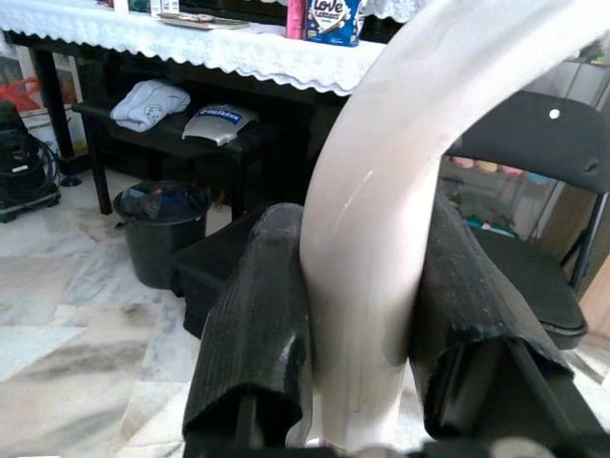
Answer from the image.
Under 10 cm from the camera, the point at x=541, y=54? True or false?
True.
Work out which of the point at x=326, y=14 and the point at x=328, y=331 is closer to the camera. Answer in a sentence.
It looks like the point at x=328, y=331 is nearer.
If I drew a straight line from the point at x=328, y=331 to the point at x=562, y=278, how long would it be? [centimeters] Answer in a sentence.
It's about 97.9 cm.
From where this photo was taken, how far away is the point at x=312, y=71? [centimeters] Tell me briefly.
Maybe 100.8 cm.
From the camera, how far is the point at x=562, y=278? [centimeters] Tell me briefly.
Approximately 85.8 cm.
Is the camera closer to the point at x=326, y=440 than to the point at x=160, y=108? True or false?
True.
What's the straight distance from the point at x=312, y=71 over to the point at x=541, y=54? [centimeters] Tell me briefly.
100.4 cm
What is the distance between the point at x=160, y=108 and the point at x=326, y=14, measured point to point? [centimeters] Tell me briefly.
Approximately 57.5 cm.
